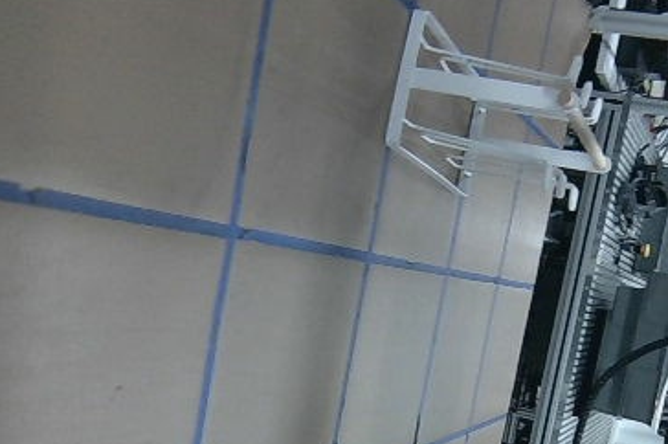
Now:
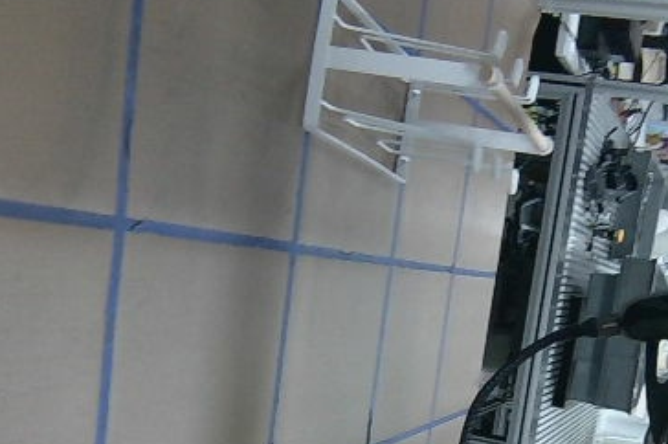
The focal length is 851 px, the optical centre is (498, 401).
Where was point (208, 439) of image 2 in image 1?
[285, 438]
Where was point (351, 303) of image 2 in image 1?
[411, 311]
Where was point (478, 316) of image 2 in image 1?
[516, 326]
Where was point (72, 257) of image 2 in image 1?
[190, 263]
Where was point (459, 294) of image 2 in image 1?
[502, 304]
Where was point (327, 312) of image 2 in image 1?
[391, 319]
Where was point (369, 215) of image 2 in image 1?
[433, 227]
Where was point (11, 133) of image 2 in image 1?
[152, 146]
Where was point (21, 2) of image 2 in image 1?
[169, 25]
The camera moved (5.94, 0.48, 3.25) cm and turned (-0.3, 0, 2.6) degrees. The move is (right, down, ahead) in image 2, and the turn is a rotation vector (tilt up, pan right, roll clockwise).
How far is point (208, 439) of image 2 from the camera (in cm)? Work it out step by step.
Same point in image 1: (285, 438)
Lens distortion: small
With the camera's turn undone = (285, 438) rotated by (0.3, 0, -2.6) degrees = (287, 443)
Disparity in x = 287 − 208 = 79 px
Pixels from centre = 287 − 498 = -211 px
Depth = (focal length × move right − pixels from centre × move ahead) ÷ disparity = (851 × 5.94 − (-211) × 3.25) ÷ 79 = (5054.94 − (-685.75)) ÷ 79 = 5740.69 ÷ 79 = 72.7 cm
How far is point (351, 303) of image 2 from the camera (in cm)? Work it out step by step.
Same point in image 1: (411, 311)
Lens distortion: small
With the camera's turn undone = (411, 311) rotated by (0.3, 0, -2.6) degrees = (407, 311)
Disparity in x = 407 − 351 = 56 px
Pixels from centre = 407 − 498 = -91 px
Depth = (focal length × move right − pixels from centre × move ahead) ÷ disparity = (851 × 5.94 − (-91) × 3.25) ÷ 56 = (5054.94 − (-295.75)) ÷ 56 = 5350.69 ÷ 56 = 95.5 cm
